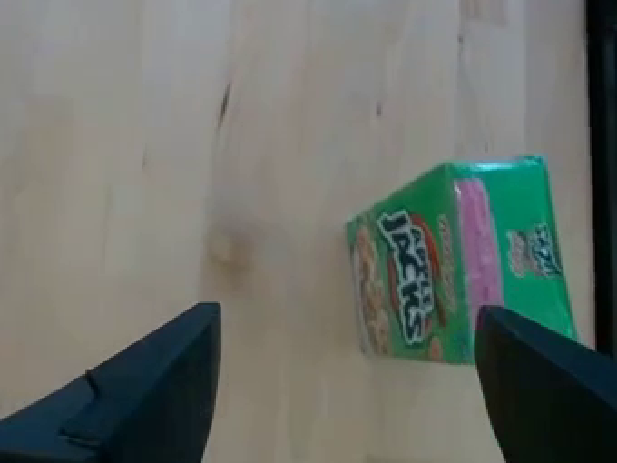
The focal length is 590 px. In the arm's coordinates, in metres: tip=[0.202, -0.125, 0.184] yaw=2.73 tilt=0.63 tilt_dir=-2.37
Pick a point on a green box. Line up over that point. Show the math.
Green box: at (454, 246)
Going straight down, the gripper lands at: (209, 352)
Offset right in the picture ≈ 0.069 m
Offset up in the picture ≈ 0.034 m
Picture right, in the arm's axes = (cos(yaw), sin(yaw)) = (cos(2.73), sin(2.73)) = (-0.916, 0.400)
Picture up, in the arm's axes = (-sin(yaw), cos(yaw)) = (-0.400, -0.916)
Move = offset right × picture right + offset up × picture up = 0.069 × (-0.916, 0.400) + 0.034 × (-0.400, -0.916) = (-0.077, -0.004) m
Goal = tip + move = (0.202, -0.125) + (-0.077, -0.004) = (0.125, -0.129) m
Length of the move = √((-0.077)² + (-0.004)²) = 0.077 m
Lined up already (within 0.02 m)? 0.077 ≥ 0.02, so no
